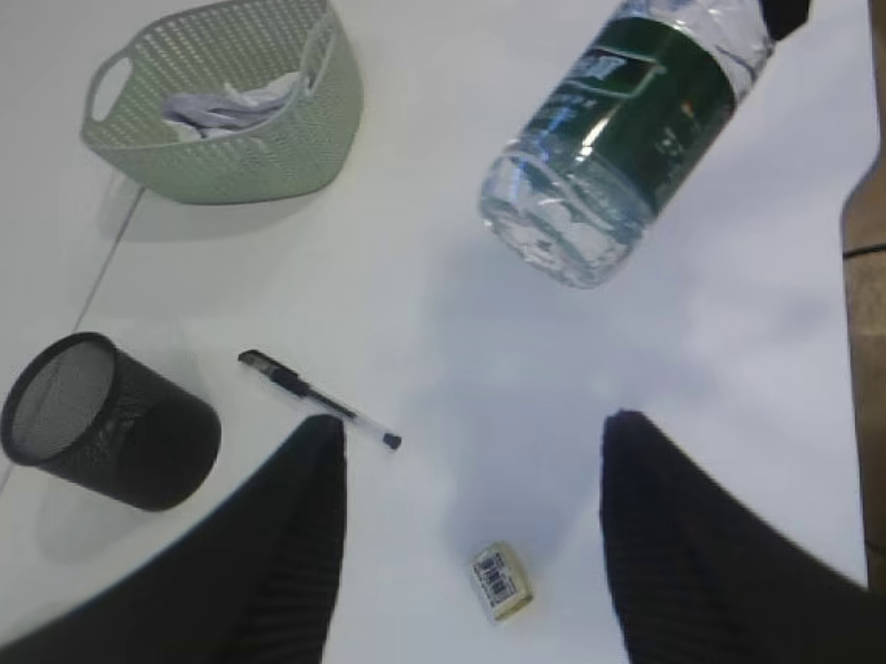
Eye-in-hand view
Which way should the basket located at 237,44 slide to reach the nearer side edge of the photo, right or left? left
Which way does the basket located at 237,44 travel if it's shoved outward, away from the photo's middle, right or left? left
